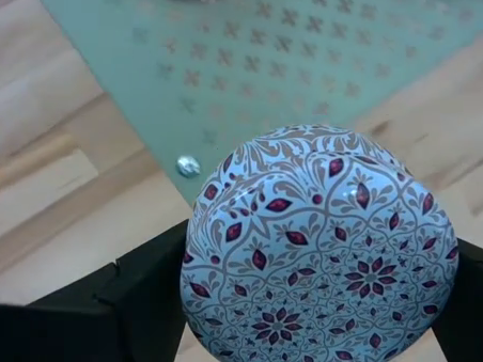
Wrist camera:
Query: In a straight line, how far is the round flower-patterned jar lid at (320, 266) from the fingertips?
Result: About 3.9 cm
